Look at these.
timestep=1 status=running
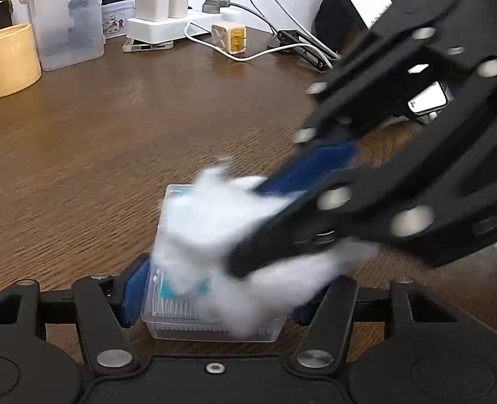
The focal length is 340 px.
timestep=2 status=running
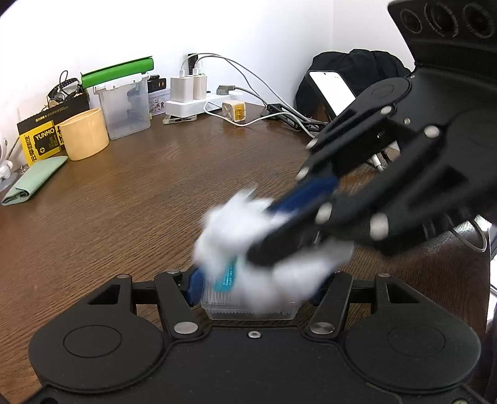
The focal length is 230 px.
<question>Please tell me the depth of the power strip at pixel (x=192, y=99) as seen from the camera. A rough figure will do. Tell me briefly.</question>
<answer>Around 0.43 m.</answer>
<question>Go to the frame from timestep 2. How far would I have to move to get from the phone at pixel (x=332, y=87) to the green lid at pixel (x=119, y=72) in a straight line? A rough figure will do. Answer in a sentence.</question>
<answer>My estimate is 0.37 m.</answer>
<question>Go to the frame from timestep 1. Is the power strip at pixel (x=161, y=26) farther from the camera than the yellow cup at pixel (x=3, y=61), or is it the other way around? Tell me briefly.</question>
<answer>The power strip, I'd say.</answer>
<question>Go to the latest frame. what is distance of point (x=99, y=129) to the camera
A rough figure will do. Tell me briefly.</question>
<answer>About 0.33 m from the camera.</answer>
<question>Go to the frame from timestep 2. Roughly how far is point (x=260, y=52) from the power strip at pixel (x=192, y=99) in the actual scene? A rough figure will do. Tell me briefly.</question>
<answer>Around 0.43 m, point to point.</answer>
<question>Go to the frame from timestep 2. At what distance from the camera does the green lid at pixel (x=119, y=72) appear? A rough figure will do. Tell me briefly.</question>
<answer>0.32 m.</answer>
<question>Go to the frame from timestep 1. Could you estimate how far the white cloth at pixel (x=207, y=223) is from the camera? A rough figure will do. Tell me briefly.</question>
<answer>0.11 m from the camera.</answer>
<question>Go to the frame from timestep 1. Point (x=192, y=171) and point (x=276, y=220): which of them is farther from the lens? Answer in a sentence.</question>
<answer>Point (x=192, y=171) sits farther back.</answer>
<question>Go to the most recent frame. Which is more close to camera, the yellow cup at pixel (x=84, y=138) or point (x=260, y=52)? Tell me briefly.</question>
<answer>The yellow cup at pixel (x=84, y=138), I think.</answer>
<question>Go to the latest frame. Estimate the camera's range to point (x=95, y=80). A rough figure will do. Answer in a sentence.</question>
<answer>It's about 0.30 m away.</answer>
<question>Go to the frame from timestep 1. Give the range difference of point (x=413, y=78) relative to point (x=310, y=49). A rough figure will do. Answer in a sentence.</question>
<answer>I'd say -0.27 m.</answer>
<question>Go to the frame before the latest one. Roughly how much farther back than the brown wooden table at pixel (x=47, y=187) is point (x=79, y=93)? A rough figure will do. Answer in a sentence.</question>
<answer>It's 0.11 m farther away.</answer>
